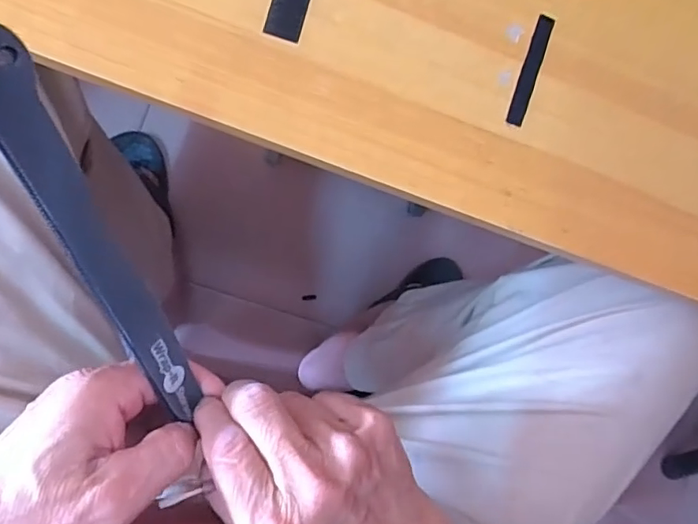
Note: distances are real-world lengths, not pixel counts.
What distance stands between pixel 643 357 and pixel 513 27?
0.23 m

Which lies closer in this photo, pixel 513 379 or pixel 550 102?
pixel 550 102

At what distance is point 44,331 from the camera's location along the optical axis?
1.082 ft

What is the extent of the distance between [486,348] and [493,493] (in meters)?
0.10

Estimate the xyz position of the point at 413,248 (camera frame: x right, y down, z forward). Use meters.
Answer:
(0.098, -0.020, 0.817)

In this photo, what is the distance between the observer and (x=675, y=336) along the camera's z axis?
351 millimetres

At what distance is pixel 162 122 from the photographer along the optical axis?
0.78m

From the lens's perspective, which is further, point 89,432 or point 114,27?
point 114,27

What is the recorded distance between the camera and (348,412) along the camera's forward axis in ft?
0.88

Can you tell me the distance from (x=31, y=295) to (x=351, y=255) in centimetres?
49.5

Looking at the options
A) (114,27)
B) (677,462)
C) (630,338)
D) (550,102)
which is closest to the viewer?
(114,27)

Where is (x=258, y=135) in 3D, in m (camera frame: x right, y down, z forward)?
(-0.048, -0.067, 0.290)

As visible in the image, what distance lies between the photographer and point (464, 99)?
310 mm

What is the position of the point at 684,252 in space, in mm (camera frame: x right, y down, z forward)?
(211, -6, 337)

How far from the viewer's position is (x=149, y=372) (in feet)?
0.80

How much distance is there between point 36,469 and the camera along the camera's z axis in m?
0.21

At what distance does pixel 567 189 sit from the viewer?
12.54 inches

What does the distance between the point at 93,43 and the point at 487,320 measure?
1.065 feet

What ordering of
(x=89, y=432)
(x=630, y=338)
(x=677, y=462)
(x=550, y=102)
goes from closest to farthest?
(x=89, y=432) → (x=550, y=102) → (x=630, y=338) → (x=677, y=462)

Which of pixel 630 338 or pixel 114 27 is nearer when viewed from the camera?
pixel 114 27

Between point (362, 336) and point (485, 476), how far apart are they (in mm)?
300

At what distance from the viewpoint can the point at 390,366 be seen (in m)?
0.58

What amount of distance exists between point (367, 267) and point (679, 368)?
47.4cm
